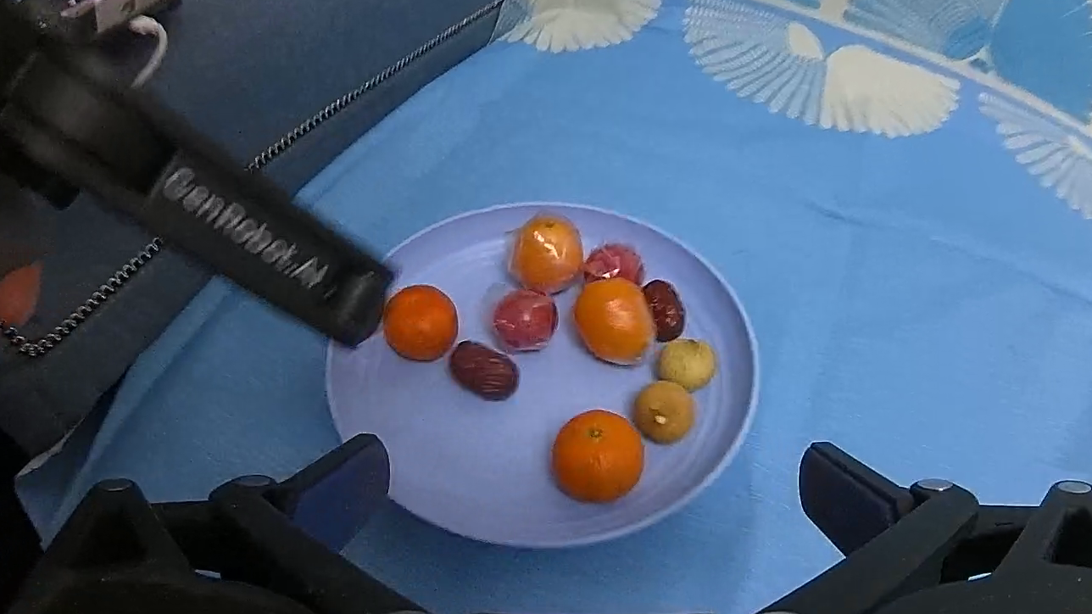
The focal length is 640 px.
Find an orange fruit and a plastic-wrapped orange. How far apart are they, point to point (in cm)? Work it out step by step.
Orange fruit: at (598, 447), depth: about 24.6 cm
Plastic-wrapped orange: at (546, 256), depth: about 31.6 cm
Offset across the image: about 8.3 cm
Depth offset = 31.6 - 24.6 = 7.0 cm
Straight-line distance = sqrt(offset across the image^2 + depth offset^2) = sqrt(8.3^2 + 7.0^2) = 10.9 cm
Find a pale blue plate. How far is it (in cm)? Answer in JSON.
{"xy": [470, 462], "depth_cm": 26.6}
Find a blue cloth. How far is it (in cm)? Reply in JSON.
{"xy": [941, 320], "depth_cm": 33.5}
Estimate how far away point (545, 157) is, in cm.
43.3
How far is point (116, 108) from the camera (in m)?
0.078
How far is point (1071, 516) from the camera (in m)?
0.071
